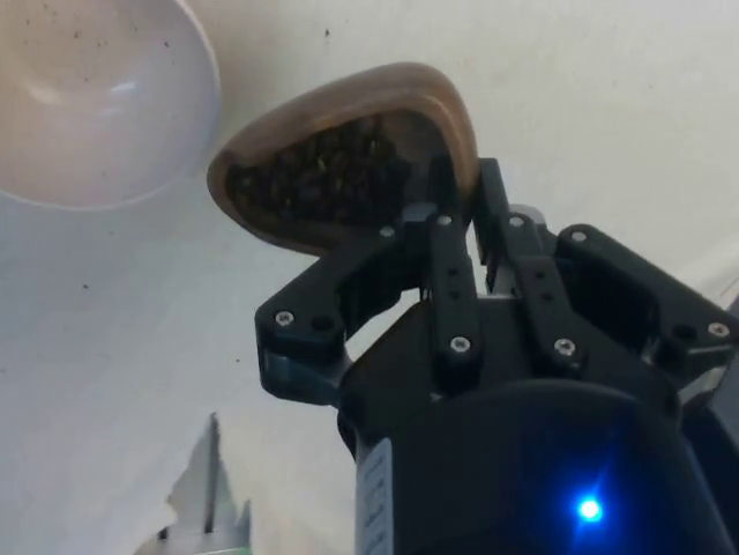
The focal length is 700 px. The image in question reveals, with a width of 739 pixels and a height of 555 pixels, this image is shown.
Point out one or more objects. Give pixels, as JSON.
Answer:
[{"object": "brown cup", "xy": [348, 156]}]

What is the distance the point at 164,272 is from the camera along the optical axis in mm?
430

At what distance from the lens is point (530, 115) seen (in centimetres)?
41.4

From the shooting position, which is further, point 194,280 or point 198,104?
point 194,280

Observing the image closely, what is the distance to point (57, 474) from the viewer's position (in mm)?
540

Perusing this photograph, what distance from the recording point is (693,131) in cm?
45.3

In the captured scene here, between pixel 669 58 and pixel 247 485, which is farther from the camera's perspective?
pixel 247 485

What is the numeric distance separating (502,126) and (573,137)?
1.96 inches

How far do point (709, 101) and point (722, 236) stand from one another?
0.437 ft

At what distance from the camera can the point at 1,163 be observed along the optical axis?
1.018 feet

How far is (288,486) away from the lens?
2.066 feet

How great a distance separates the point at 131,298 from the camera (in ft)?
1.437

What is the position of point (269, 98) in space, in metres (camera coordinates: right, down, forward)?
(-0.053, -0.099, 0.367)

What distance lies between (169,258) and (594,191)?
0.277m

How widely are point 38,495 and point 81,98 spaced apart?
0.355 m

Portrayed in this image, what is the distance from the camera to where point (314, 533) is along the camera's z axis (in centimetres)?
70.0

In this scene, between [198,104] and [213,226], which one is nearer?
[198,104]

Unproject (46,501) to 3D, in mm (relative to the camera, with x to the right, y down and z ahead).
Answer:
(-257, 167, 560)
